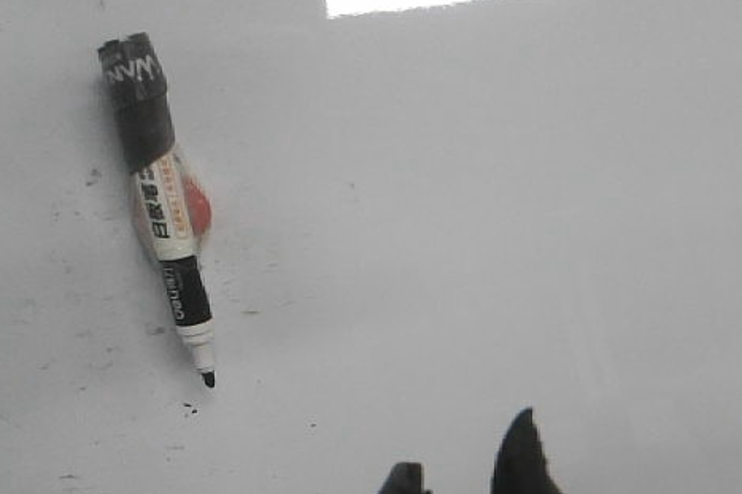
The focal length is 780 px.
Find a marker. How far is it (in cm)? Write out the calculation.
Pixel: (170, 200)
Edge pixels: (113, 39), (212, 336)
Apparent size = √((212 − 113)² + (336 − 39)²) = 313 px
True size ≈ 11.5 cm
Distance = focal length × true size ÷ apparent size = 780 × 11.5 ÷ 313 = 28.7 cm
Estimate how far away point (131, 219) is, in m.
0.320
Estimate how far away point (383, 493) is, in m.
0.111
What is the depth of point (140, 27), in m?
0.295
